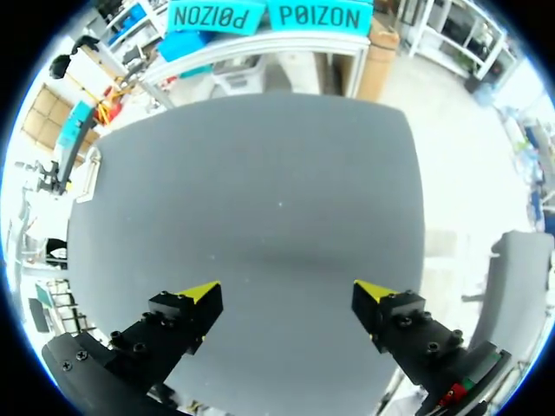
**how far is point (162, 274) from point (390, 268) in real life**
around 15.3 inches

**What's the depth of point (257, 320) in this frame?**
around 9.6 inches

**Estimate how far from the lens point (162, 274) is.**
around 10.7 inches

